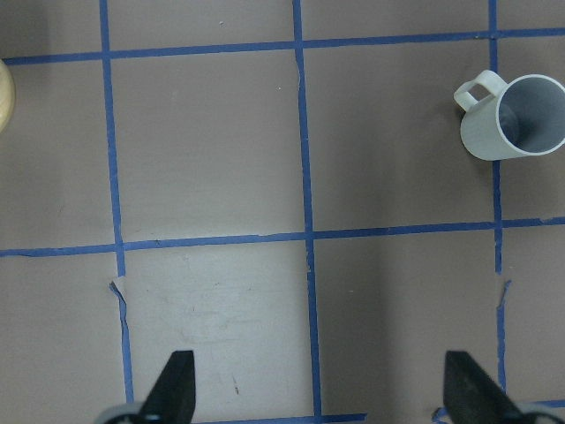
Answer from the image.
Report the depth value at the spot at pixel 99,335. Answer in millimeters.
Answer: 523
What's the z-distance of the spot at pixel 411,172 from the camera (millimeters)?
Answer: 517
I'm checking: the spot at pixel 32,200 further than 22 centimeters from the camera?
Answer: yes
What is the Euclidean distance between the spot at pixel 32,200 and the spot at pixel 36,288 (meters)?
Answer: 0.111
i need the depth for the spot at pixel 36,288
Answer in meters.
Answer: 0.520
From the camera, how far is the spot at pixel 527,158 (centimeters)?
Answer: 51.8
